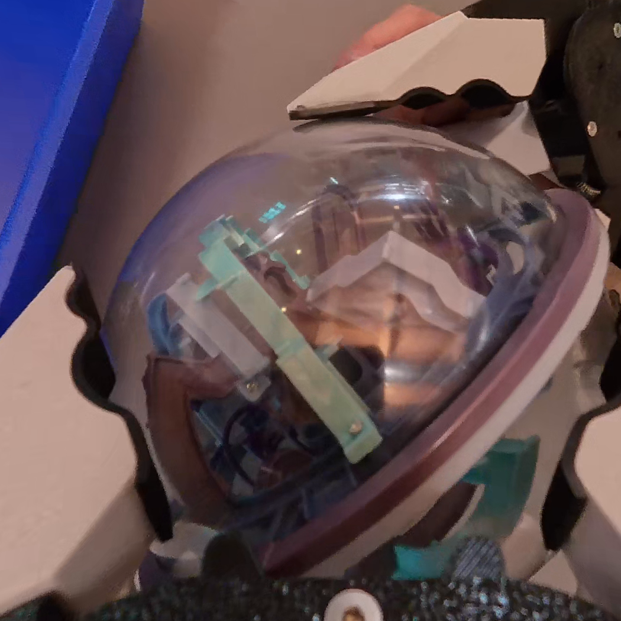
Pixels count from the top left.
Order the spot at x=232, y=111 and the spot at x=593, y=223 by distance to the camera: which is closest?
spot at x=593, y=223

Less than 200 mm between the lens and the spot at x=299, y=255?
Yes.

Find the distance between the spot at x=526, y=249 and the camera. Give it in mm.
103

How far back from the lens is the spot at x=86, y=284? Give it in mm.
120

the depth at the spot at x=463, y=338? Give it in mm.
96

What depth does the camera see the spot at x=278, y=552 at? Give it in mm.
92

